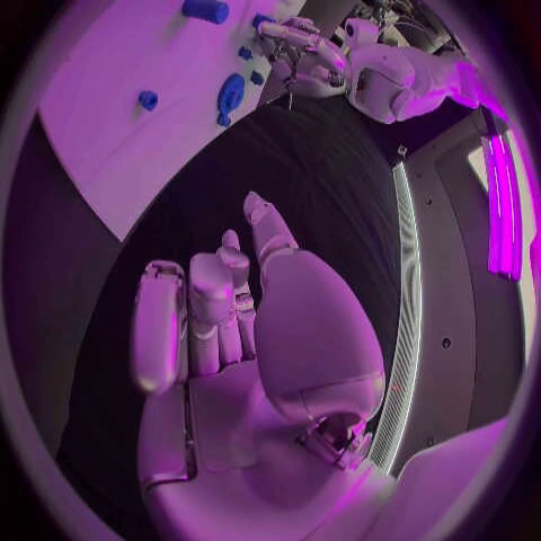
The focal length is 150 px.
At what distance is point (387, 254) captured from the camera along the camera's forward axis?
105.2cm

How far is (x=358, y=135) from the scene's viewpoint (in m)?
1.432

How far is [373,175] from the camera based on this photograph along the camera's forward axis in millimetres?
1290

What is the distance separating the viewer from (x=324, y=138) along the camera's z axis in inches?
39.57

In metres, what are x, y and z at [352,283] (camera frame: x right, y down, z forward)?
(0.499, 0.064, 0.800)

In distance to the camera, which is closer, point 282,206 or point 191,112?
point 191,112

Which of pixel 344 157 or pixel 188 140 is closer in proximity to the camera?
pixel 188 140

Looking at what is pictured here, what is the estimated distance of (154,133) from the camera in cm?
11.3

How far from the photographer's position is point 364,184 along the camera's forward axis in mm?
1119

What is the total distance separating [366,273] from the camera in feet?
2.869

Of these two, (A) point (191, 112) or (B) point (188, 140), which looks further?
(B) point (188, 140)

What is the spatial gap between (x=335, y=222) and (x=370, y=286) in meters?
0.426

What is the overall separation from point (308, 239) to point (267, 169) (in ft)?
1.142

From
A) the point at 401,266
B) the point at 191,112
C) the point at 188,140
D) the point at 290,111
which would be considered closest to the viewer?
the point at 191,112

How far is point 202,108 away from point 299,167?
2.465 ft

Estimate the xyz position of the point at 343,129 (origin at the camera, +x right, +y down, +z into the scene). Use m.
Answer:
(0.838, -1.241, 1.251)

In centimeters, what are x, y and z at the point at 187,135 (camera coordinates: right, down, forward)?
(-11.9, -16.1, 17.3)

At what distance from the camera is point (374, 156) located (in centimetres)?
151.1

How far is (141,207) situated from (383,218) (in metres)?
1.669

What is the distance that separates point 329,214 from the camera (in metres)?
0.822

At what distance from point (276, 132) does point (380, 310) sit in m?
1.181

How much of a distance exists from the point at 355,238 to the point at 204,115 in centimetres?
98.5

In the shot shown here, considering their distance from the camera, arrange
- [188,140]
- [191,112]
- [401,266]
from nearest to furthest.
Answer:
[191,112] → [188,140] → [401,266]
